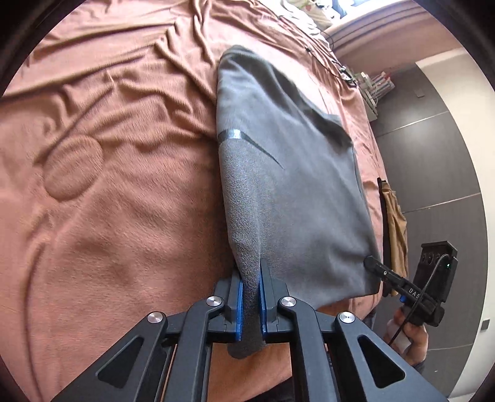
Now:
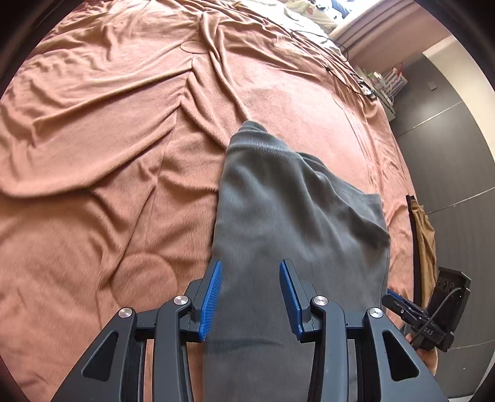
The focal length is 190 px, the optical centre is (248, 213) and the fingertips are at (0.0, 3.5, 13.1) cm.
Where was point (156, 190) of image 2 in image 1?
[112, 91]
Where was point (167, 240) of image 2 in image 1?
[106, 125]
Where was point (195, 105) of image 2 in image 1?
[167, 45]
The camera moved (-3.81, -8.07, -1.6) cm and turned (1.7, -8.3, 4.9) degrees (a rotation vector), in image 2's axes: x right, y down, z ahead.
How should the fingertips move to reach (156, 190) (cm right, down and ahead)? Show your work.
Match in image 1: (112, 91)
Lens distortion: too large to triangulate
Depth by eye: about 15.2 cm
Right of the camera: about -8.0 cm
Down from the camera: about -2.0 cm
From the fingertips = (right, down, depth) - fingertips = (-8.0, -2.0, 15.2) - (0.0, 3.5, 13.1) = (-8.0, -5.5, 2.1) cm
Between the fingers? no
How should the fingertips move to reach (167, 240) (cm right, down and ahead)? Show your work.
Match in image 1: (106, 125)
Lens distortion: too large to triangulate
Depth by eye: about 14.3 cm
Right of the camera: about -6.6 cm
Down from the camera: about 2.1 cm
From the fingertips = (right, down, depth) - fingertips = (-6.6, 2.1, 14.3) - (0.0, 3.5, 13.1) = (-6.6, -1.4, 1.2) cm
Between the fingers? no
